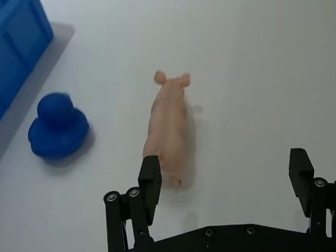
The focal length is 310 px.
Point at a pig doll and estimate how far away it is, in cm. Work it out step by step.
Pixel: (170, 129)
Edges: (148, 127), (185, 130)
Apparent size = √((185 - 148)² + (130 - 127)²) = 37 px
True size ≈ 2.9 cm
Depth = focal length × true size / apparent size = 310 × 2.9 / 37 = 24.3 cm
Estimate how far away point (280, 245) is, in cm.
10.5
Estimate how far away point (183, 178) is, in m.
0.256
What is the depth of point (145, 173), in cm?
15.7
